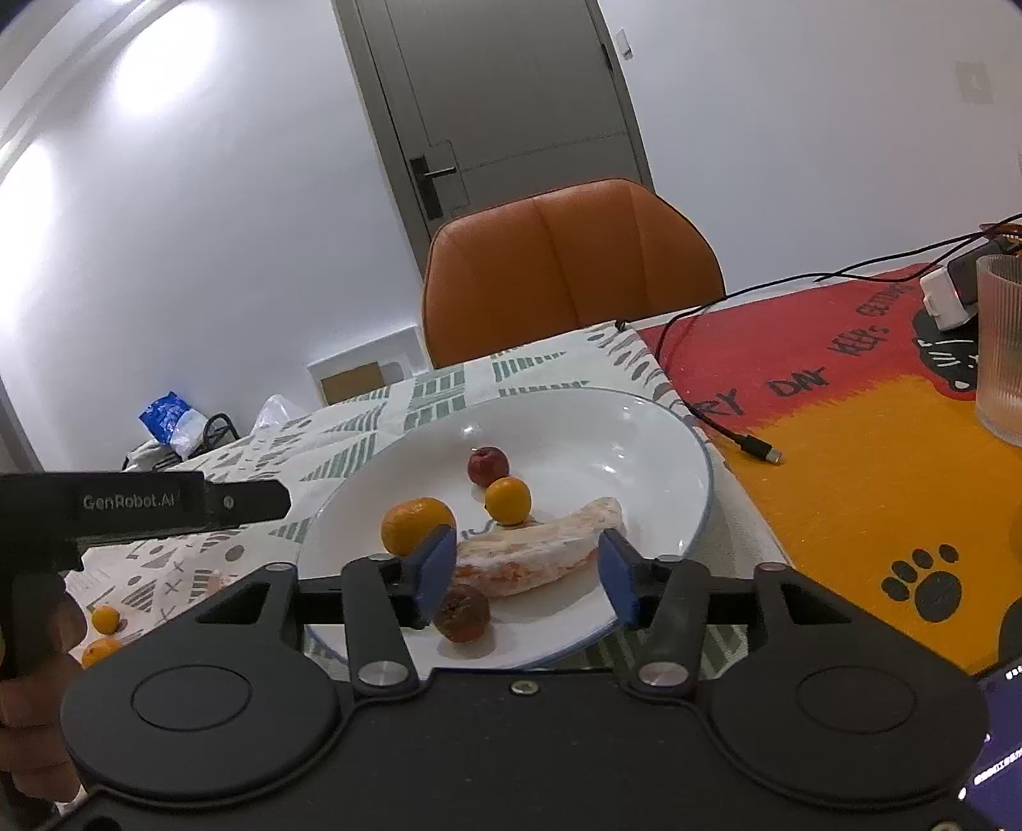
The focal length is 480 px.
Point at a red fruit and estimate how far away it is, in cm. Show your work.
Pixel: (487, 465)
Endpoints: (468, 475), (504, 454)
Size in pixels = √((504 − 468)² + (475 − 454)²) = 42 px
Physical size ≈ 2.6 cm
Distance = focal length × physical size ÷ size in pixels = 480 × 2.6 ÷ 42 = 29.7 cm
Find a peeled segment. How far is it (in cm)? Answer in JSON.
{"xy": [543, 557], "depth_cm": 19.6}
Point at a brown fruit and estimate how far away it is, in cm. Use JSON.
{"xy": [462, 612], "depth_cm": 18.1}
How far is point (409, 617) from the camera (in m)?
0.09
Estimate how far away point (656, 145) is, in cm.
135.6
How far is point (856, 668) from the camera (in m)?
0.05
